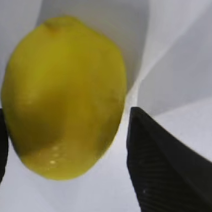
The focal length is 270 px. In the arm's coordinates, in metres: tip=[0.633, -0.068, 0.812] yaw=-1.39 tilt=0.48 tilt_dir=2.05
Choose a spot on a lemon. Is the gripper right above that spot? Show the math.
Lemon: at (64, 121)
Spot straight below the gripper: (65, 126)
Offset right in the image ≈ 0.005 m
Offset up in the image ≈ 0.016 m
Image right, in the arm's axes = (cos(yaw), sin(yaw)) = (cos(-1.39), sin(-1.39)) = (0.180, -0.984)
Image up, in the arm's axes = (-sin(yaw), cos(yaw)) = (0.984, 0.180)
Move = offset right × image right + offset up × image up = 0.005 × (0.180, -0.984) + 0.016 × (0.984, 0.180) = (0.017, -0.002) m
Goal = tip + move = (0.633, -0.068) + (0.017, -0.002) = (0.650, -0.070) m
Distance to move = √(0.017² + (-0.002)²) = 0.017 m
Lined up (within 0.02 m)? 0.017 < 0.02, so yes
